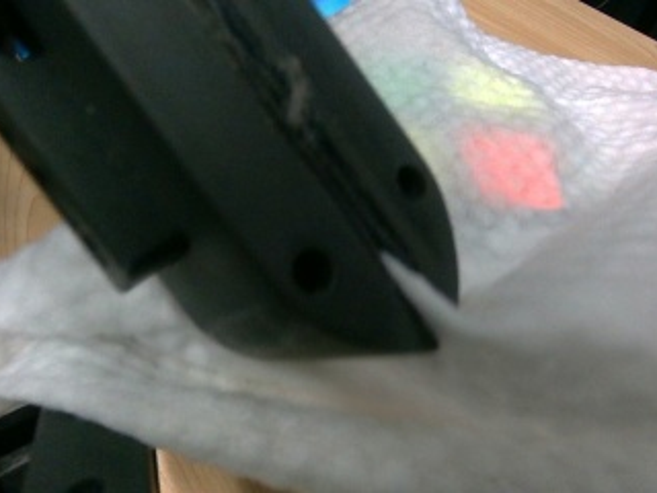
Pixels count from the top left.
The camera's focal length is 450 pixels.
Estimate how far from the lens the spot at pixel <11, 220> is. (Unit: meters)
~0.209 meters
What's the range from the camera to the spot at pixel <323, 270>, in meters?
~0.043 meters
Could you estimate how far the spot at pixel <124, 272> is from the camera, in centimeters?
~3.8 centimeters
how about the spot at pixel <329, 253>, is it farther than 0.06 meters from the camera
nope
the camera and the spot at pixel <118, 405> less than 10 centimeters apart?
yep
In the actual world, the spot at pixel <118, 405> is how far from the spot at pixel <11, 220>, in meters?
~0.202 meters
